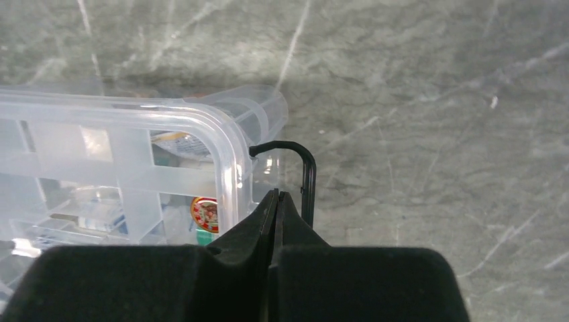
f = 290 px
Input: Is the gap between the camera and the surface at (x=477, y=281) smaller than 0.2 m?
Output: nope
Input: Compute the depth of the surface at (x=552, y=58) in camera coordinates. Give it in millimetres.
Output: 196
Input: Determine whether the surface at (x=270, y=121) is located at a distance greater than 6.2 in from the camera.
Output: yep
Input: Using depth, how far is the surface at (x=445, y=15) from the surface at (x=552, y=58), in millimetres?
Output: 78
